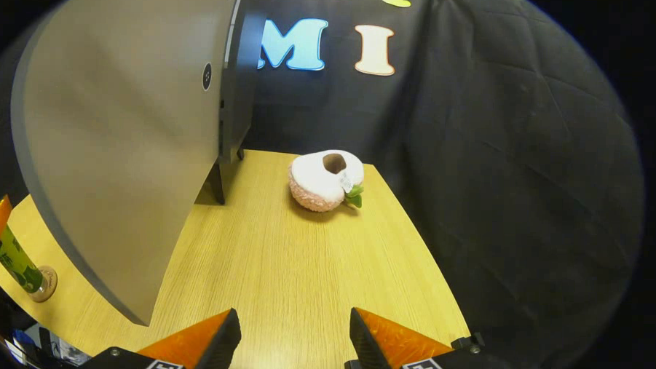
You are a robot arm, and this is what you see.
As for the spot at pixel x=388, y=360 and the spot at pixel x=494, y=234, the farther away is the spot at pixel x=494, y=234.
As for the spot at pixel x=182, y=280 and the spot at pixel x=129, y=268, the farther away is the spot at pixel x=182, y=280.
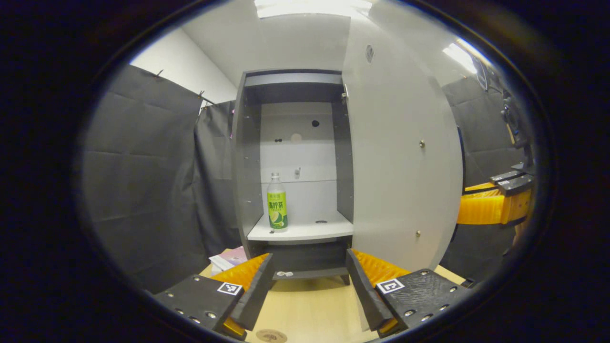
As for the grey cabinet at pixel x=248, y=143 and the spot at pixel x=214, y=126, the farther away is the spot at pixel x=214, y=126.
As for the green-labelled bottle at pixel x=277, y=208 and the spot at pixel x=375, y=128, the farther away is the green-labelled bottle at pixel x=277, y=208.
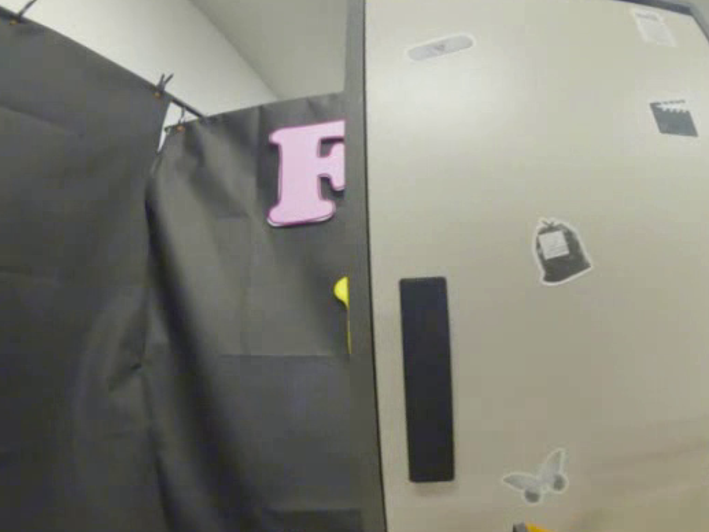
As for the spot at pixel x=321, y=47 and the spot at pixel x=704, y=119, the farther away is the spot at pixel x=321, y=47.
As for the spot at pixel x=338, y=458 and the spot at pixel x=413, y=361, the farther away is the spot at pixel x=338, y=458.
